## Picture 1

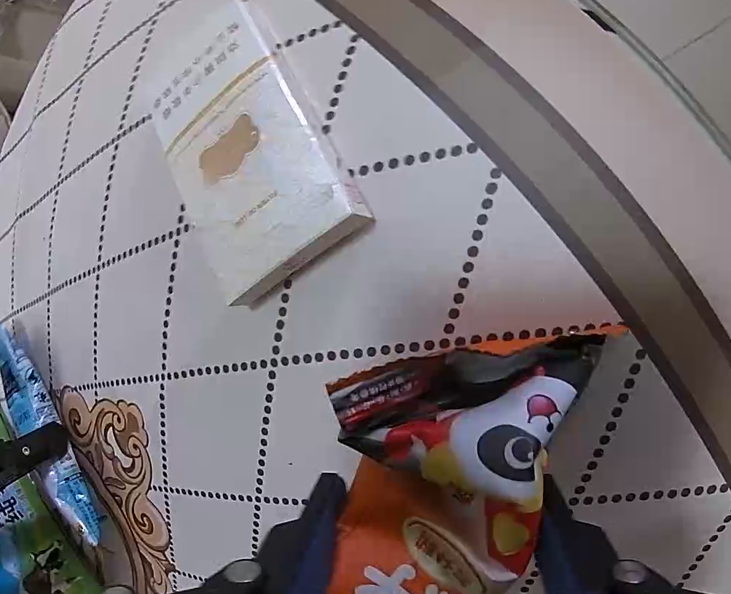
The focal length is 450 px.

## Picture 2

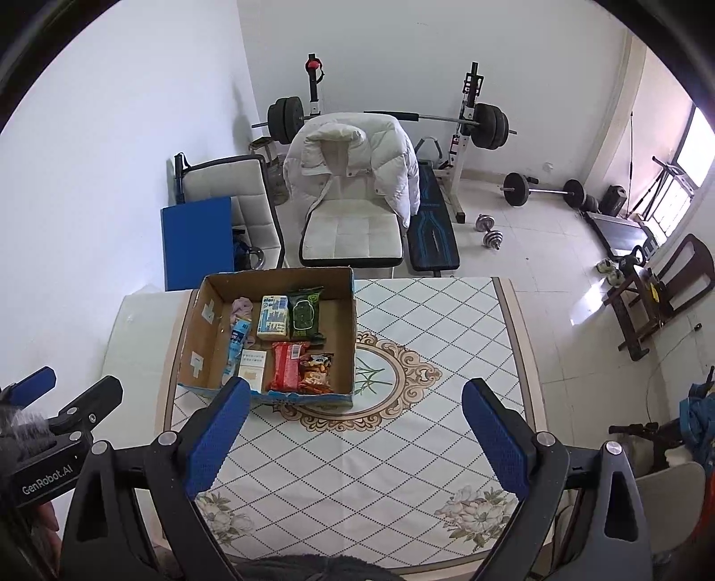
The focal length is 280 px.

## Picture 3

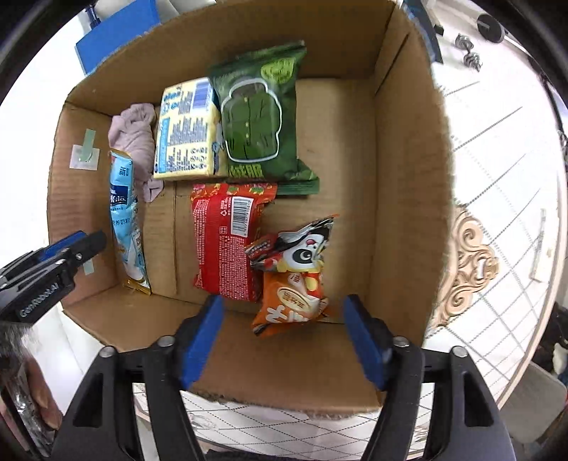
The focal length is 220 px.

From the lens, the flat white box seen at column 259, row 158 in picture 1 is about 0.138 m away.
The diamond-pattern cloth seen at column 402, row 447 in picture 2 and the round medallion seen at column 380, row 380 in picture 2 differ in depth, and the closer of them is the diamond-pattern cloth.
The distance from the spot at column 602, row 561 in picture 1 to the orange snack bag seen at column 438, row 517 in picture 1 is 0.038 m.
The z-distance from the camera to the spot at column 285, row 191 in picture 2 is 1.945 m.
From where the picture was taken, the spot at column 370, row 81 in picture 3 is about 0.150 m away.
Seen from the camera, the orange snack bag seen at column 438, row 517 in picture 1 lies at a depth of 0.091 m.
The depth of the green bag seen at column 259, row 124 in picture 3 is 0.129 m.
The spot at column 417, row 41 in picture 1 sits 0.122 m from the camera.
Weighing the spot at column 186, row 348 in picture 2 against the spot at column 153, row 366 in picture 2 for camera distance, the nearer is the spot at column 186, row 348 in picture 2.
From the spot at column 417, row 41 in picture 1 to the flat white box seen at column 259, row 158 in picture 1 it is 0.061 m.
